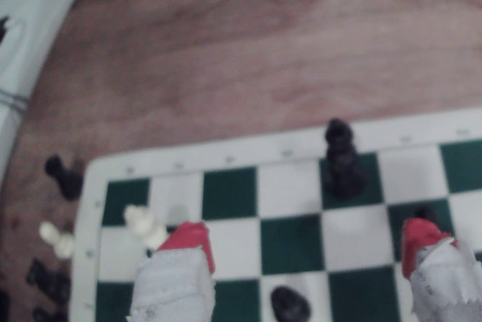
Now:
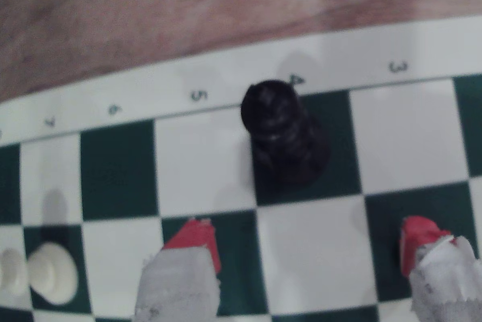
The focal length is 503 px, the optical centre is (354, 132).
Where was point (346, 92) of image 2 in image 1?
[375, 152]
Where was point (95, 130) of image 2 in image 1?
[215, 170]
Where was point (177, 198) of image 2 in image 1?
[271, 207]
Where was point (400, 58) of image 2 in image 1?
[406, 134]
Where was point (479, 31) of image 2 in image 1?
[454, 119]
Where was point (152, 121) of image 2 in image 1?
[257, 166]
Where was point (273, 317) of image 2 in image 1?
[329, 273]
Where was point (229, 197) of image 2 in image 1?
[305, 206]
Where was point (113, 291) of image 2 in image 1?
[224, 263]
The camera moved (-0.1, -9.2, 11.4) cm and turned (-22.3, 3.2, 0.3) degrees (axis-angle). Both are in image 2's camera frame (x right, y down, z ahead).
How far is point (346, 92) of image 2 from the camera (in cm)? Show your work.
Match in image 1: (375, 152)
Lens distortion: small
With the camera's turn undone = (375, 152) rotated by (22.3, -3.2, -0.3) degrees = (347, -51)
Parallax in y = -51 − 92 = -143 px
Pixels from centre = -51 − 132 = -183 px
Depth = (focal length × move down − pixels from centre × move ahead) ÷ parallax = (503 × (-9.2) − (-183) × 11.4) ÷ (-143) = (-4627.6 − (-2086.2)) ÷ (-143) = -2541.4 ÷ (-143) = 17.8 cm
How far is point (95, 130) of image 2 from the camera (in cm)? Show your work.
Match in image 1: (215, 170)
Lens distortion: too large to triangulate
Depth ≈ 17.7 cm
